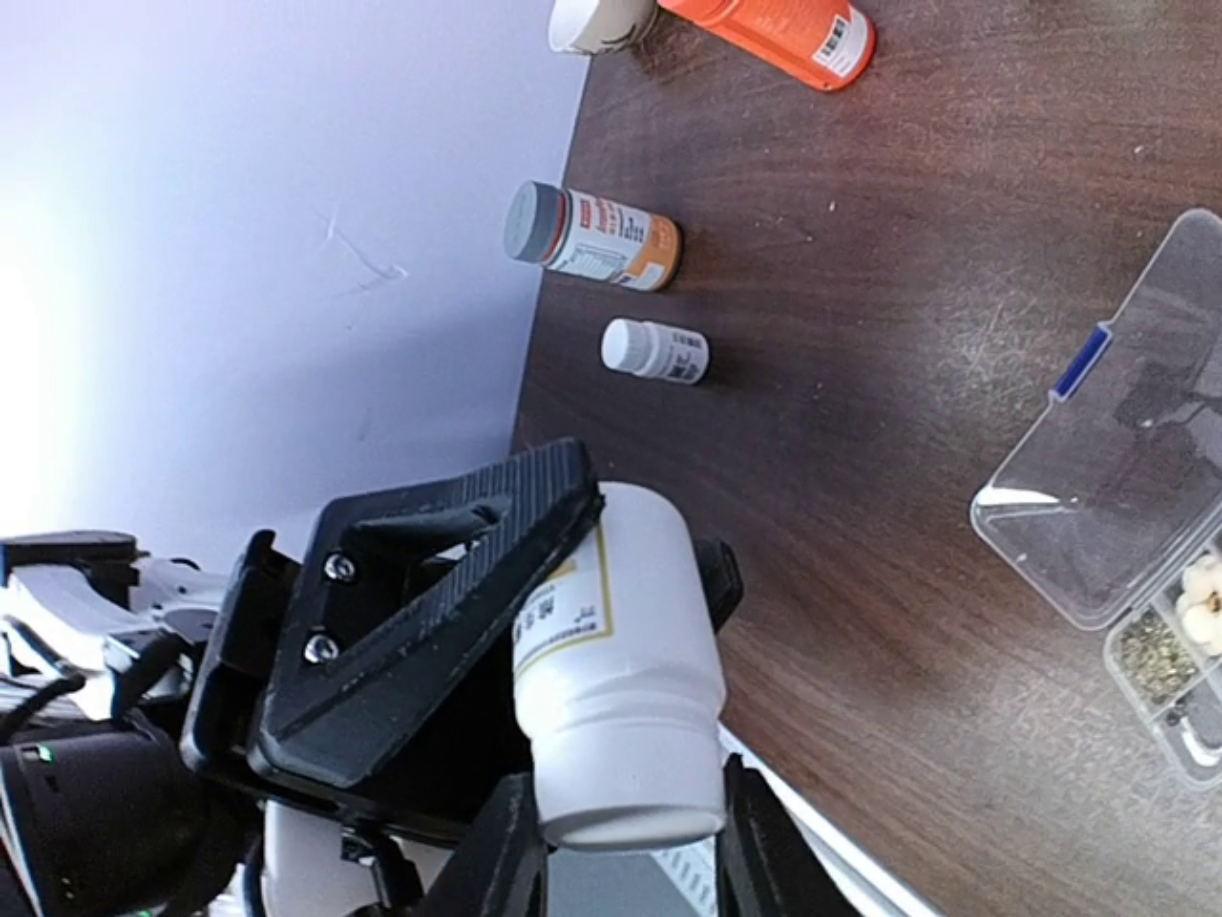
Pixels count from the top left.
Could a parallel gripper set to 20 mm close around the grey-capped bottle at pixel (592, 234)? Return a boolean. False
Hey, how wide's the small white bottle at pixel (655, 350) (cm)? Something like 3.3 cm.
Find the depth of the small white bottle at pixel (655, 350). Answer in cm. The depth is 36.7 cm.
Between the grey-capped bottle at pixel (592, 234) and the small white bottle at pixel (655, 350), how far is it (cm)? Approximately 8.5 cm.
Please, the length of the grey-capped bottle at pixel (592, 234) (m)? It comes to about 0.116 m.
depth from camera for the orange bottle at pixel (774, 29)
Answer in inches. Looks like 10.1 in.
